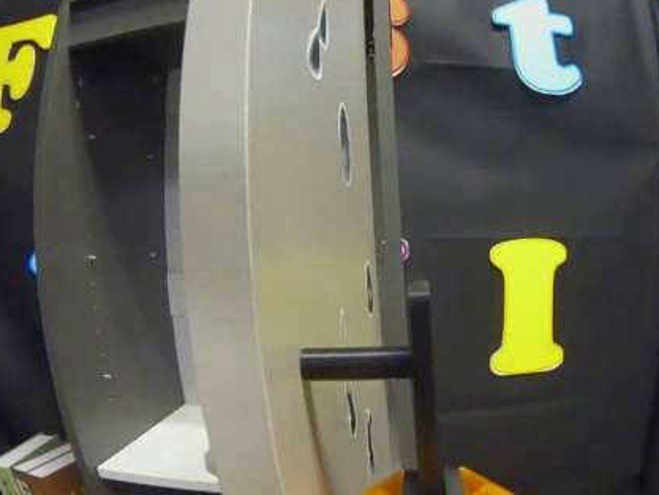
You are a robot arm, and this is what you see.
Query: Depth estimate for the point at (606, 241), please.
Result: 75.0 cm
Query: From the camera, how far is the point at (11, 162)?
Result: 66.2 cm
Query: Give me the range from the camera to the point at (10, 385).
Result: 68.2 cm
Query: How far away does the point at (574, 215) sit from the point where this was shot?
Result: 74.6 cm
